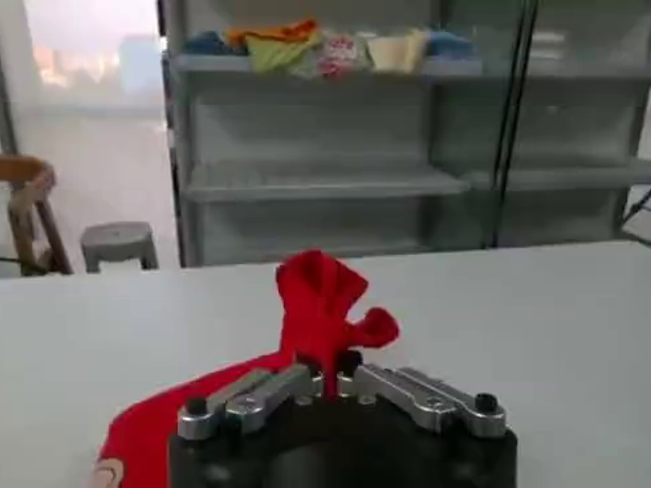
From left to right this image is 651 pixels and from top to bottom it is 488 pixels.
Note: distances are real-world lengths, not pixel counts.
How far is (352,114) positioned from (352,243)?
50.4 cm

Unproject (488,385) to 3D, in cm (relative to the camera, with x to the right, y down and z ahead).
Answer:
(15.1, 13.1, 41.3)

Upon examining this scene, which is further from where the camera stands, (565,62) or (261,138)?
(261,138)

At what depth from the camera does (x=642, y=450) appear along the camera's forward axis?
13.74 inches

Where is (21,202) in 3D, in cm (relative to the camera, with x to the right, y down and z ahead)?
(-87.0, -12.0, 119.7)

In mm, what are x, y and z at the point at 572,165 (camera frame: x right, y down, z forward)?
(946, -303, 1735)

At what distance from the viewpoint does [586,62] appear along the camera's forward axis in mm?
1486

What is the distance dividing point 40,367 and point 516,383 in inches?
17.86

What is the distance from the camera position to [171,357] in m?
0.430

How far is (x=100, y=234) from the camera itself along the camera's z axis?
1.589 metres

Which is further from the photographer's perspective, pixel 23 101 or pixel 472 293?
pixel 23 101

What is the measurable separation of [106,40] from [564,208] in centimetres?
190.6

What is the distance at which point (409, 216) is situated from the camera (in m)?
1.812

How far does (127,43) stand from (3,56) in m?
0.454

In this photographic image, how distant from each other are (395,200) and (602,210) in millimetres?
897

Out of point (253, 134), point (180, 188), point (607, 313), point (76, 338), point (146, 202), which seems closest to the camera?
point (76, 338)

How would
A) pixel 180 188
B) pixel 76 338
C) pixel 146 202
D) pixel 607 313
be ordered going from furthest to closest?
pixel 146 202
pixel 180 188
pixel 607 313
pixel 76 338

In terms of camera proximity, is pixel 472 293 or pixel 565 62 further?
pixel 565 62

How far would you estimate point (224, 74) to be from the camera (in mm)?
1513

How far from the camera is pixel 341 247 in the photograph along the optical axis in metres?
1.793

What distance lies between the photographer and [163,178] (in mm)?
1796

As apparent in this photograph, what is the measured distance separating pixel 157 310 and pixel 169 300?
27 mm

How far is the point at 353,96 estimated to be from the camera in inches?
64.16
